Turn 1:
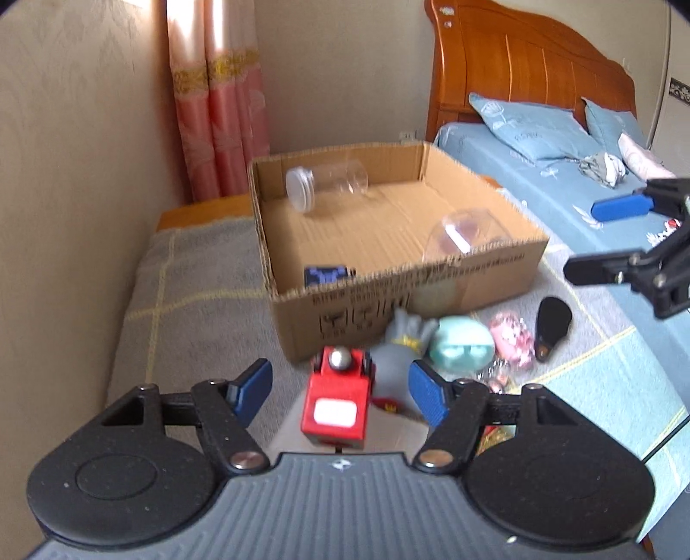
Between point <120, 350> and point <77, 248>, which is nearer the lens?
I'd say point <77, 248>.
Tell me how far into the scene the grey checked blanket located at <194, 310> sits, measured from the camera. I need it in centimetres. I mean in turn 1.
I'd say 28.1 cm.
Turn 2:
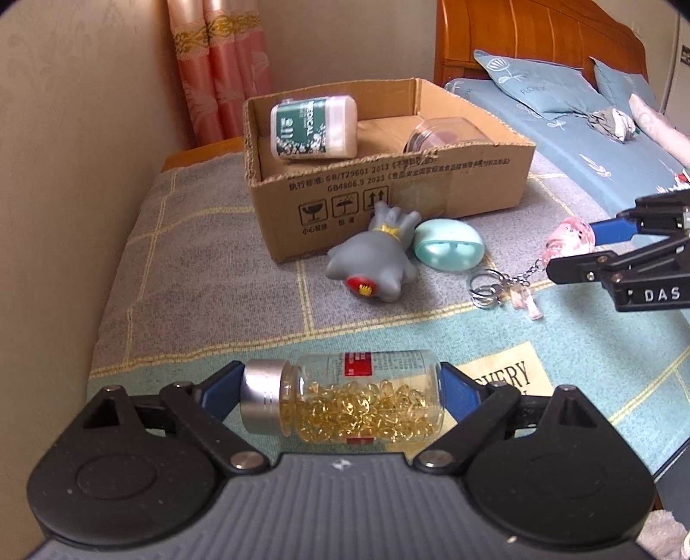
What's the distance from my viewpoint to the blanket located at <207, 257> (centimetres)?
Close to 26.1 cm.
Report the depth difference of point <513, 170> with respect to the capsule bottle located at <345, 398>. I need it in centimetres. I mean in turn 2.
About 12.4 cm further away.
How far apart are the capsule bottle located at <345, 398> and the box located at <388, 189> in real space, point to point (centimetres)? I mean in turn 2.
I get 16.2 cm.
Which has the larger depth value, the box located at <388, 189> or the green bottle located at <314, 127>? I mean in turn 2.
the green bottle
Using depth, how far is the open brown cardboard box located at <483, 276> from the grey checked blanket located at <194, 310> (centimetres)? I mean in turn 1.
My estimate is 26.0 cm.
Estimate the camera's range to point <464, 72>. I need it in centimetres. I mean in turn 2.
That's 102.8 cm.
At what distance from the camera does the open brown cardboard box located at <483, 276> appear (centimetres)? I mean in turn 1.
Around 25.1 cm.
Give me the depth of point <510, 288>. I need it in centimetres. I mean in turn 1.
28.4 cm from the camera.
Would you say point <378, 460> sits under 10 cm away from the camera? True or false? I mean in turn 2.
True
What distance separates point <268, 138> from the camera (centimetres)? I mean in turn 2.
Point <268, 138> sits about 38.6 cm away.
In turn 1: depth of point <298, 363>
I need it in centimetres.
I'd estimate 24.9 cm.
